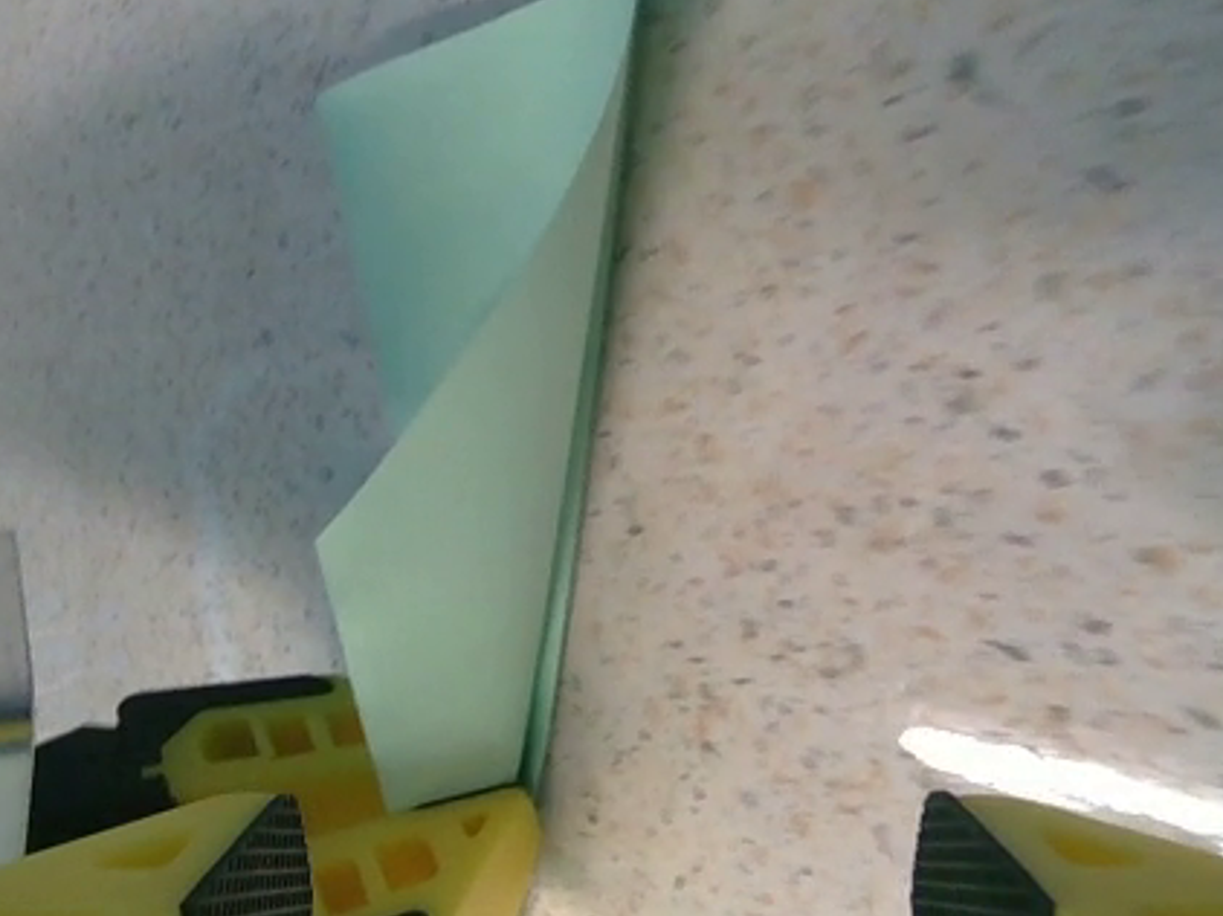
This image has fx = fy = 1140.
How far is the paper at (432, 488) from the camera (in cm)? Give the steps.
Real size ≈ 13.6 cm
Edge pixels: (399, 808), (482, 26)
Size in pixels = √((482 − 399)² + (808 − 26)²) = 786 px
Distance from the camera = focal length × real size ÷ size in pixels = 1140 × 13.6 ÷ 786 = 19.7 cm
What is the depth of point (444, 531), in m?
0.184
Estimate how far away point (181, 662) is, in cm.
35.8
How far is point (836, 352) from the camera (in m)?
0.149
